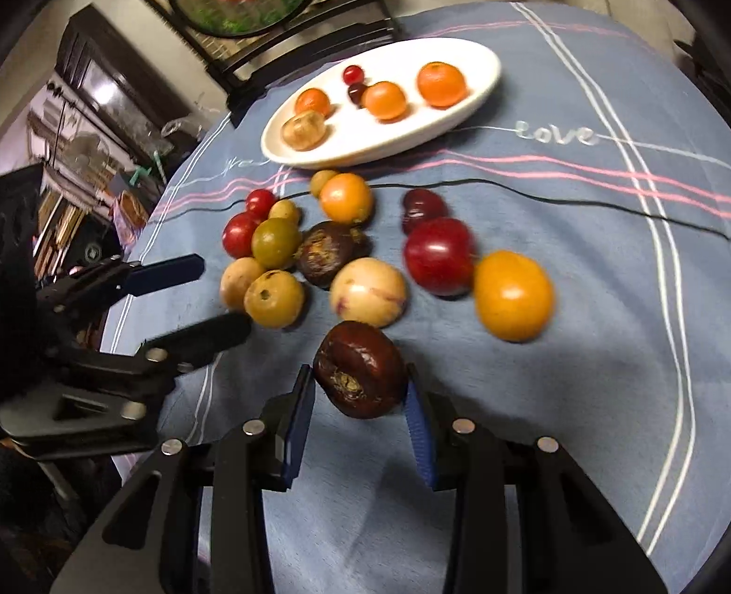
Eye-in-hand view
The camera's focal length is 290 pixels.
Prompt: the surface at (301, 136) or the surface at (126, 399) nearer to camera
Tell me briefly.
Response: The surface at (126, 399).

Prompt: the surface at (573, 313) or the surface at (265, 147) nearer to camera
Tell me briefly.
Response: The surface at (573, 313).

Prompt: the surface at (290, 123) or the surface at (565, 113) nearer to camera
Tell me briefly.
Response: The surface at (565, 113).

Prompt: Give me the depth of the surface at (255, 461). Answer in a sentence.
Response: The depth is 6.5 cm.

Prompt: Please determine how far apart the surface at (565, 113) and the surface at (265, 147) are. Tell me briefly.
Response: Roughly 27.5 cm in a straight line.

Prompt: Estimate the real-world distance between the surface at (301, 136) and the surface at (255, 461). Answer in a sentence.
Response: I'd say 26.3 cm.

